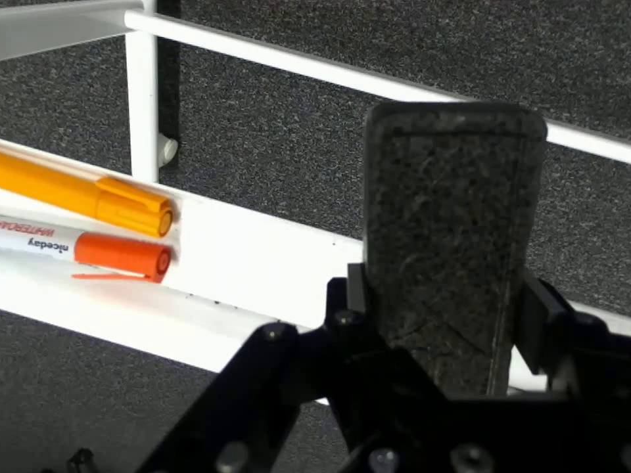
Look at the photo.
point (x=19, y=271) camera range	9.5 inches
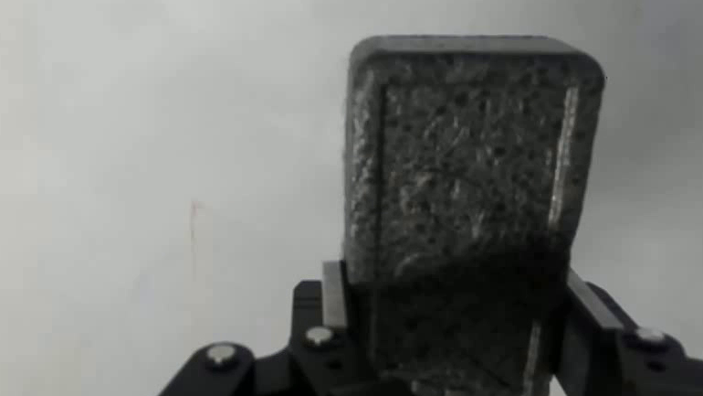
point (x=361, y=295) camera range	5.7 inches
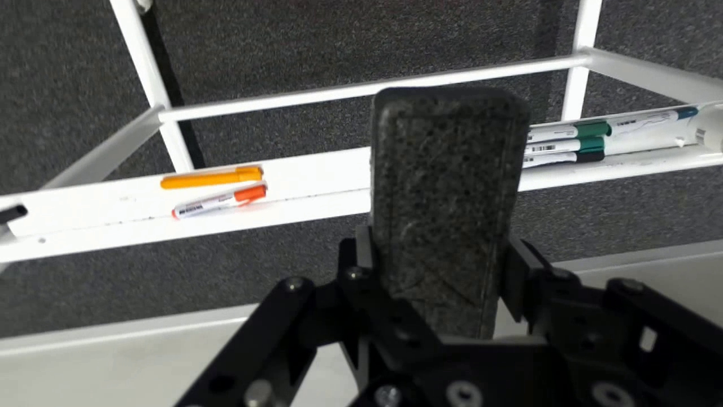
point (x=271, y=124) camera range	51.4 inches
